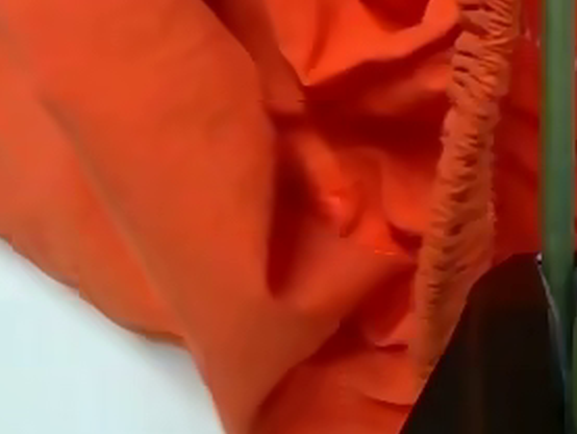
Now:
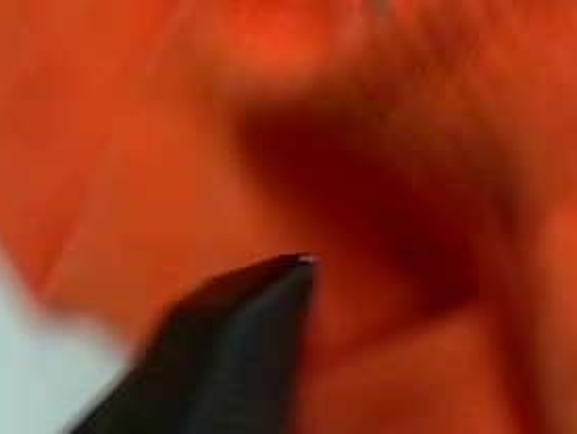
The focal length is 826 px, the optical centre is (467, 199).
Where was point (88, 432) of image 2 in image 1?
on the gripper
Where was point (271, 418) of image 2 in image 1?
on the gripper
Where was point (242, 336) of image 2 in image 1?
on the gripper
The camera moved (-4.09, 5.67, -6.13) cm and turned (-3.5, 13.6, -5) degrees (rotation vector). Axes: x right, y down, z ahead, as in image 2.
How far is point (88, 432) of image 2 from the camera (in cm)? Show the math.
Match in image 1: it moves with the camera, so can't triangulate
Estimated depth ≈ 6.6 cm
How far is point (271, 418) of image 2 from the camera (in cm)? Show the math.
Match in image 1: it moves with the camera, so can't triangulate
Estimated depth ≈ 8.3 cm
